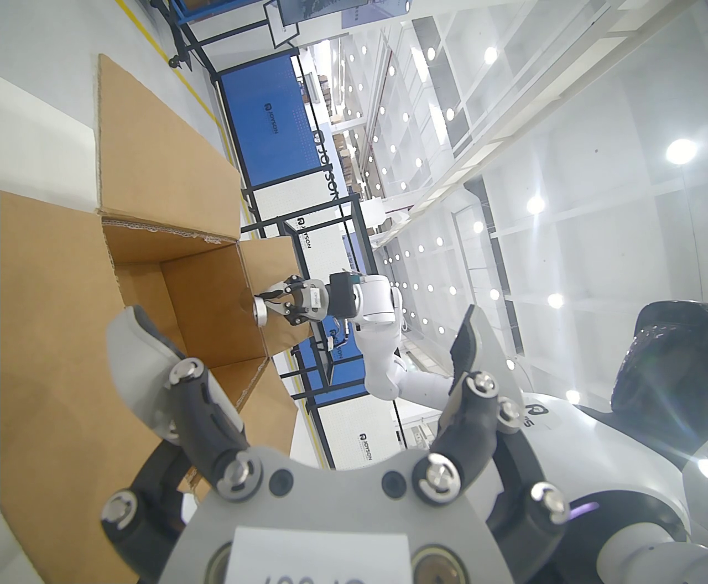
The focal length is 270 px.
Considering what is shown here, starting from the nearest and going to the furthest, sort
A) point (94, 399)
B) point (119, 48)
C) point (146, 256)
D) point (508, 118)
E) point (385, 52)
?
point (94, 399) < point (146, 256) < point (119, 48) < point (508, 118) < point (385, 52)

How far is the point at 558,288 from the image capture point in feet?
13.83

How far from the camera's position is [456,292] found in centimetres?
623.4

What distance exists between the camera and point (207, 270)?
1.572ft

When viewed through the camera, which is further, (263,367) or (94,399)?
(263,367)

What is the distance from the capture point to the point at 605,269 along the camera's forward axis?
12.476 ft

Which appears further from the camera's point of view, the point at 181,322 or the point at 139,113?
the point at 181,322

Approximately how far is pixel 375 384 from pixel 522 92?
521.6 cm

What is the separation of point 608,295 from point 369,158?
5.37m

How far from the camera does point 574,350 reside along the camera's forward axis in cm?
413.8

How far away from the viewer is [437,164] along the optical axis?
5.44 metres

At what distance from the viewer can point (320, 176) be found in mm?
3136

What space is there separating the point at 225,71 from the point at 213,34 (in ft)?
1.86

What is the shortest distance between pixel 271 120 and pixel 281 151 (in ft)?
1.18

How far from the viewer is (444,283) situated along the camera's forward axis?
21.050 ft

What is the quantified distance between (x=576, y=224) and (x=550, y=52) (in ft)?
7.91

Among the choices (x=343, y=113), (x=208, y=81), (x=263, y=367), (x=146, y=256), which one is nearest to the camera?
(x=146, y=256)

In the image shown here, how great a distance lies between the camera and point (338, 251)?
3213 mm

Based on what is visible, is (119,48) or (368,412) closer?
(119,48)

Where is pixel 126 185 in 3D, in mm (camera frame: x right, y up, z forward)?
(-170, 90, 205)

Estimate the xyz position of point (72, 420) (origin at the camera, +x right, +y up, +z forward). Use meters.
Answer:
(-0.136, -0.063, 0.125)

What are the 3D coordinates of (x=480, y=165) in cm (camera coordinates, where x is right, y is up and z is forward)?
(270.5, 249.6, 490.1)

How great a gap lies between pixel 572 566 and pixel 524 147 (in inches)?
216.57
